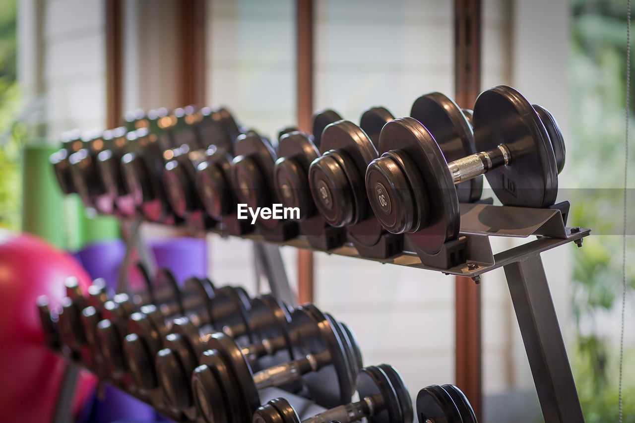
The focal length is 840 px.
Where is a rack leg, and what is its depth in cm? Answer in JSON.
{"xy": [543, 341], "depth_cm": 143.3}
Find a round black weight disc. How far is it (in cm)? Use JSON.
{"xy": [431, 180], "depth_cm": 136.7}
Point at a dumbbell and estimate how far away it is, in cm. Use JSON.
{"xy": [432, 179], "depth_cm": 136.3}
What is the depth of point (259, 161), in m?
1.808
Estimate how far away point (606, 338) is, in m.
2.088
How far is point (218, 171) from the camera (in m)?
1.897
